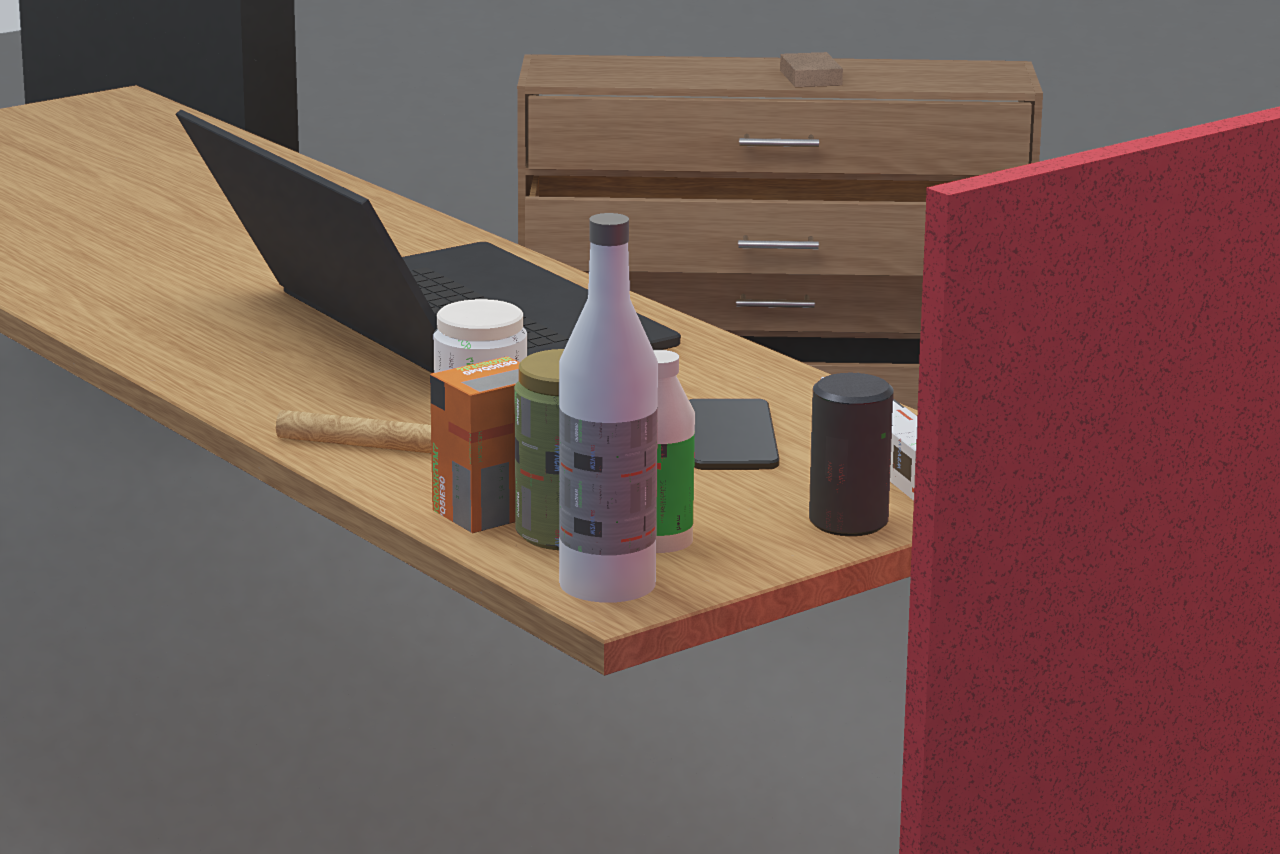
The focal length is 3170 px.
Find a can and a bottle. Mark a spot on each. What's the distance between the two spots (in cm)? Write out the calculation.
Can: at (850, 454), depth ≈ 257.5 cm
Bottle: at (608, 434), depth ≈ 242.6 cm
Gap across the image ≈ 19.6 cm
Depth gap = 257.5 − 242.6 = 14.9 cm
Straight-line distance = √(gap across the image² + depth gap²) = √(19.6² + 14.9²) = 24.6 cm
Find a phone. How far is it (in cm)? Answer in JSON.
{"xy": [734, 434], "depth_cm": 279.8}
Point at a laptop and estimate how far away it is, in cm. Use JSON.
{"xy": [364, 265], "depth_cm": 290.3}
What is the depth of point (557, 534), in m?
2.561
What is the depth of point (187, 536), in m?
4.443
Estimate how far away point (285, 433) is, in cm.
278.9
